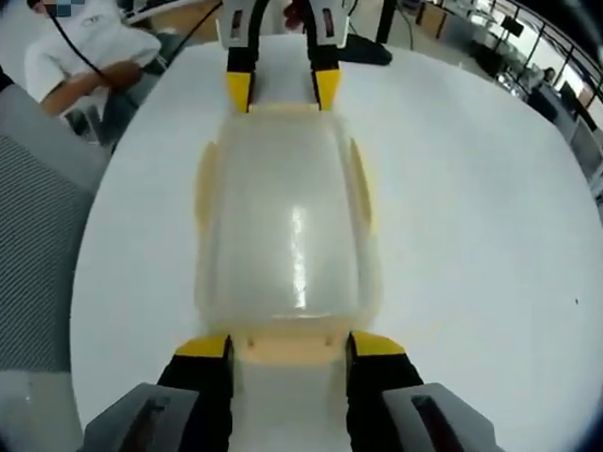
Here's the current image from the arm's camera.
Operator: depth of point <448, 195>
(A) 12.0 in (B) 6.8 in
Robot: (B) 6.8 in
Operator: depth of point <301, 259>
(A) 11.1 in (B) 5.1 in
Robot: (B) 5.1 in
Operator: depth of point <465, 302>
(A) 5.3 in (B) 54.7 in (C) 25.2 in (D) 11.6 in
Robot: (A) 5.3 in
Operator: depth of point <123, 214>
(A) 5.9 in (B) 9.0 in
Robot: (A) 5.9 in
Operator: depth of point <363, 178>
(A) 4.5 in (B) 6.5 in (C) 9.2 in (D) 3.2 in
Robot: (B) 6.5 in
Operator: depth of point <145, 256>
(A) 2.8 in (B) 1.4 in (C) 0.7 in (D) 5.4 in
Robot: (D) 5.4 in
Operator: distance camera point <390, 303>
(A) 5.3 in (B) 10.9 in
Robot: (A) 5.3 in
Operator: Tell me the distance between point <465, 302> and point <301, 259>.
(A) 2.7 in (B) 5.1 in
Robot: (B) 5.1 in
